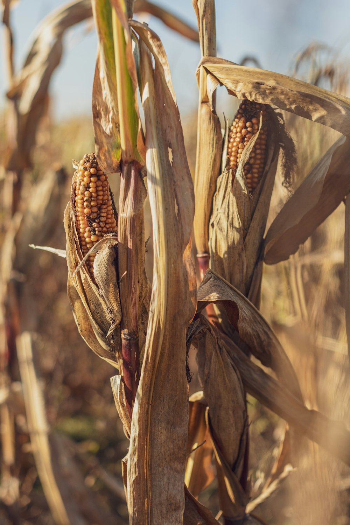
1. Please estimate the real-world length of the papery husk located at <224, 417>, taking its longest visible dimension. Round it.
About 0.22 m
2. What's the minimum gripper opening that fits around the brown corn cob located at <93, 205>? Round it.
About 0.04 m
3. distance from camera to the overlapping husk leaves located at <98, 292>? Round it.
About 0.54 m
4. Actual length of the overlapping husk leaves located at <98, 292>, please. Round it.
About 0.20 m
